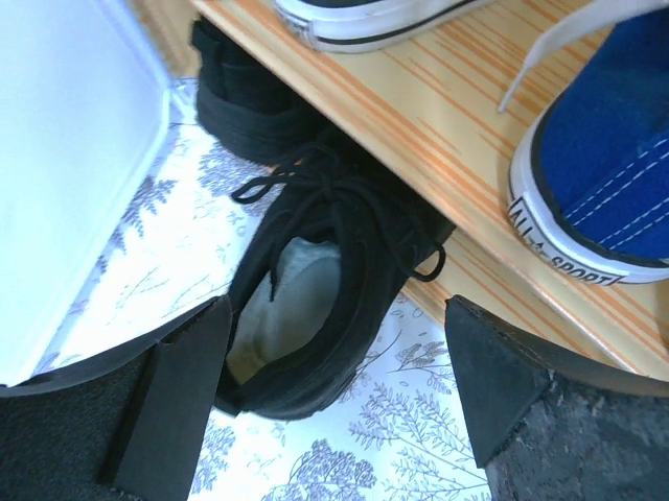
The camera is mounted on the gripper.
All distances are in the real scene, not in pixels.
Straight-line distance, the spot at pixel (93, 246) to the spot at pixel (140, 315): 0.058 m.
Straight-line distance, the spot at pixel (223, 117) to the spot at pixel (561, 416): 0.251 m.
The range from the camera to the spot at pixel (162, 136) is 0.305 m.
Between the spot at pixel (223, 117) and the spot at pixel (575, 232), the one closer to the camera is the spot at pixel (575, 232).
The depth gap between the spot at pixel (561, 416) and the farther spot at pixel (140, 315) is 0.227 m.
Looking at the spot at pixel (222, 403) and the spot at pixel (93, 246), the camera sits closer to the spot at pixel (222, 403).
